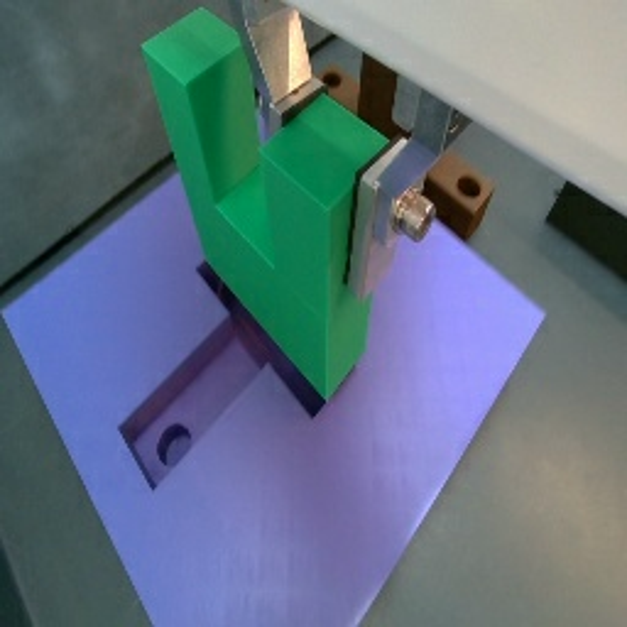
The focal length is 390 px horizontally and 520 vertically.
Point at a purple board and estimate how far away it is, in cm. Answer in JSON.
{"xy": [277, 515], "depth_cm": 17.9}
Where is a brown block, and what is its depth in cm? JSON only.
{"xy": [461, 194], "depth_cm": 29.5}
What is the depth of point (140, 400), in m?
0.204
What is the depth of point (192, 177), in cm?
18.2
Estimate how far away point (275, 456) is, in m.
0.191
